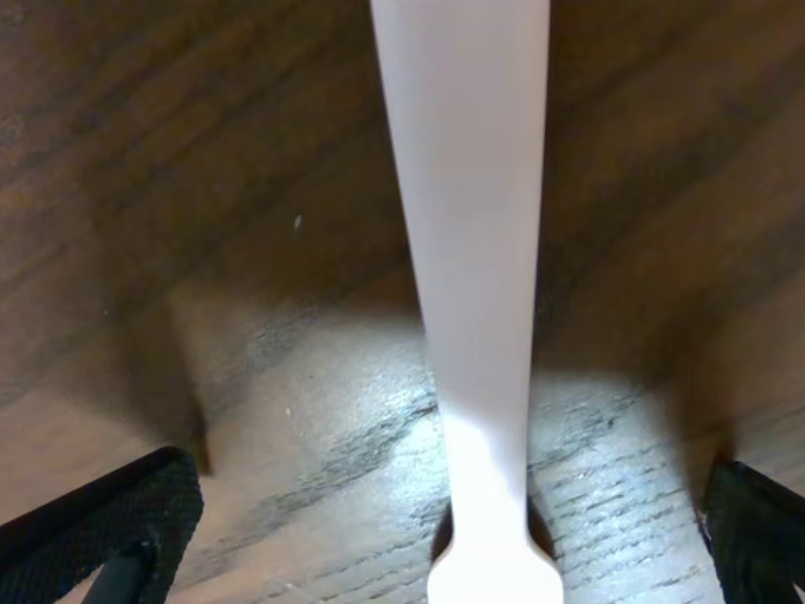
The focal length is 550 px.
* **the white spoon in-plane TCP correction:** right: 0.1 in, up: 2.8 in
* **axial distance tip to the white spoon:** 0.3 in
